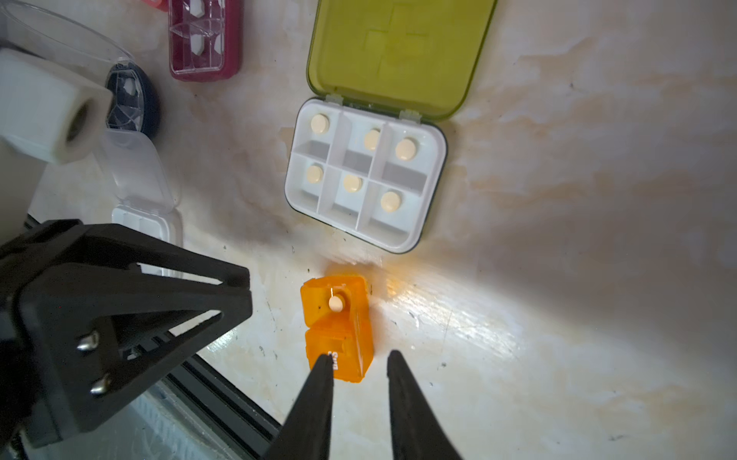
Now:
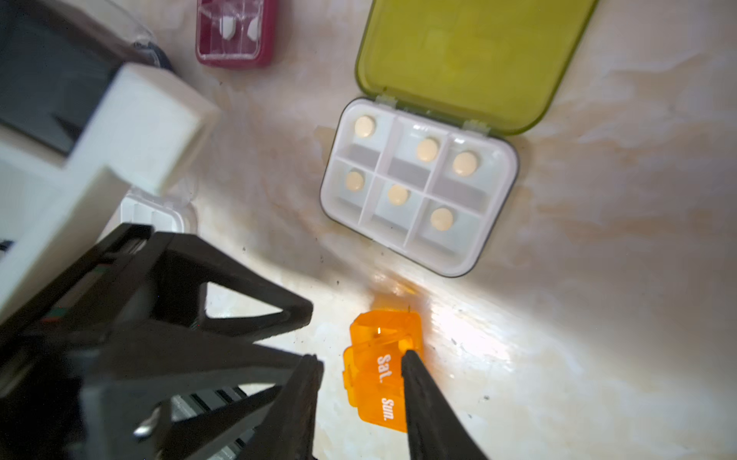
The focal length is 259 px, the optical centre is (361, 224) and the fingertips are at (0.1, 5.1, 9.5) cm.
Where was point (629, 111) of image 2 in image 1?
[538, 91]
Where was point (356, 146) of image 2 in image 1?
[313, 142]
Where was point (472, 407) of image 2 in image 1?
[432, 375]
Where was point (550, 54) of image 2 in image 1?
[467, 46]
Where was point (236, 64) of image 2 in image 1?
[205, 76]
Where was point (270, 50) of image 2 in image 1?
[236, 62]
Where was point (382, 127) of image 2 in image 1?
[333, 122]
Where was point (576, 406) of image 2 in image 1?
[519, 364]
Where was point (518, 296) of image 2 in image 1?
[461, 267]
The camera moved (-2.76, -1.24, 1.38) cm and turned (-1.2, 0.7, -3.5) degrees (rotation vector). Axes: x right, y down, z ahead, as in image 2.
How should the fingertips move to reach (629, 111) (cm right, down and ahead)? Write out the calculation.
Match in image 1: (538, 91)
Lens distortion: small
With the camera's turn undone = (538, 91) rotated by (1.2, -0.7, 3.5) degrees = (543, 96)
Shift in x = 543 - 629 = -86 px
Pixels from centre = 543 - 361 = 182 px
Depth = (focal length * move right - pixels from centre * move ahead) / shift = (259 * (-2.76) - 182 * 1.38) / (-86) = (-714.84 - 251.16) / (-86) = -966 / (-86) = 11.2 cm
Right of the camera ~ 11.7 cm
Down from the camera ~ -4.6 cm
From the fingertips = (right, down, depth) - fingertips = (11.7, -4.6, 11.2) - (0.1, 5.1, 9.5) = (11.6, -9.7, 1.7) cm
Between the fingers? no
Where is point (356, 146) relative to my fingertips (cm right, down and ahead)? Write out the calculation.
Match in image 1: (313, 142)
Lens distortion: small
With the camera's turn undone = (313, 142) rotated by (1.2, -0.7, 3.5) degrees = (315, 133)
Shift in x = 315 - 356 = -41 px
Pixels from centre = 315 - 361 = -46 px
Depth = (focal length * move right - pixels from centre * move ahead) / shift = (259 * (-2.76) - (-46) * 1.38) / (-41) = (-714.84 - (-63.48)) / (-41) = -651.36 / (-41) = 15.9 cm
Right of the camera ~ -0.3 cm
Down from the camera ~ -4.5 cm
From the fingertips = (right, down, depth) - fingertips = (-0.3, -4.5, 15.9) - (0.1, 5.1, 9.5) = (-0.4, -9.6, 6.4) cm
Between the fingers? no
